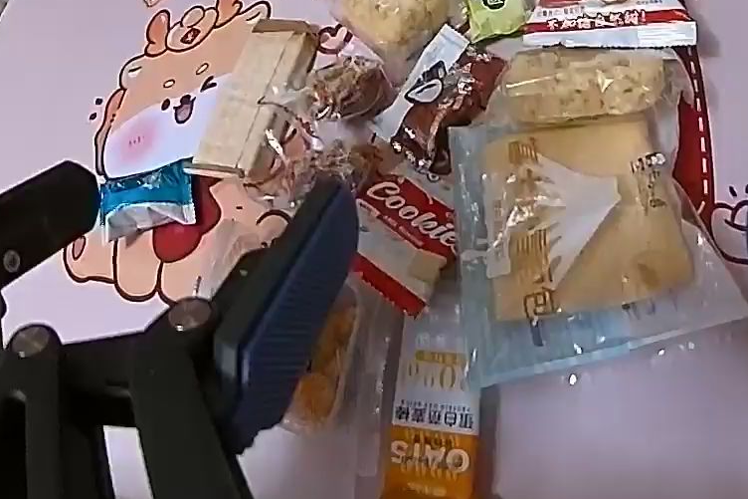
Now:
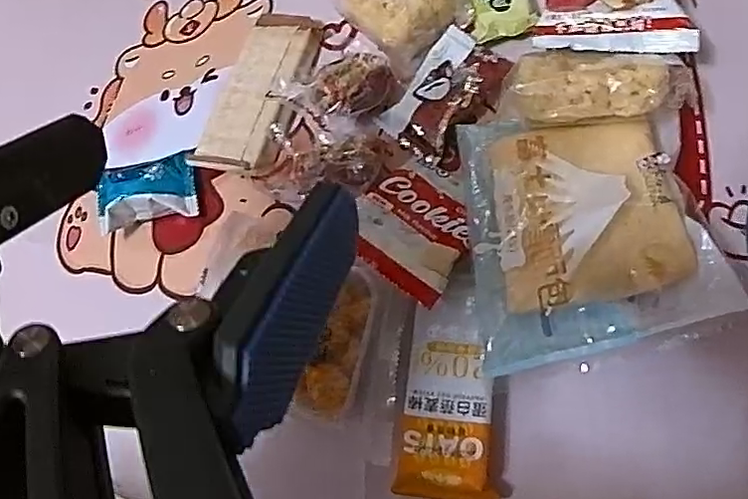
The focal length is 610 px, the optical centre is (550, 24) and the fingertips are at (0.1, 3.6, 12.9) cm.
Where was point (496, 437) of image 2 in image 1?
[484, 448]
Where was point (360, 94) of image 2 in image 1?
[351, 98]
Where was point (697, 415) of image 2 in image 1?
[695, 427]
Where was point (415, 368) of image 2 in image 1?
[402, 378]
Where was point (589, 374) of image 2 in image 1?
[579, 386]
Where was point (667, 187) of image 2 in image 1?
[662, 190]
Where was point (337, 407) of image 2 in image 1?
[324, 418]
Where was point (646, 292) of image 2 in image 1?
[639, 300]
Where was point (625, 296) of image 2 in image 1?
[617, 304]
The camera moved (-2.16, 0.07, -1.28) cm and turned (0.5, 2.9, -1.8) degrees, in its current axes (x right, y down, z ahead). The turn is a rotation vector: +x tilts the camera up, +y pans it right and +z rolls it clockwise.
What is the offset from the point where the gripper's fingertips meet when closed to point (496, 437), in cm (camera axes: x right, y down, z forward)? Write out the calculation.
In image 1: (484, 448)
Lens distortion: too large to triangulate
Depth by eye ≈ 24.2 cm
Right of the camera ≈ -2.6 cm
Down from the camera ≈ 19.6 cm
From the fingertips = (right, down, depth) − fingertips = (-2.6, 19.6, 24.2) − (0.1, 3.6, 12.9) = (-2.7, 16.0, 11.3) cm
Between the fingers? no
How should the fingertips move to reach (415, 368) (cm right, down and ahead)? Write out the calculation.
In image 1: (402, 378)
Lens distortion: too large to triangulate
Depth by eye ≈ 25.2 cm
Right of the camera ≈ -6.4 cm
Down from the camera ≈ 16.3 cm
From the fingertips = (right, down, depth) − fingertips = (-6.4, 16.3, 25.2) − (0.1, 3.6, 12.9) = (-6.5, 12.7, 12.3) cm
Between the fingers? no
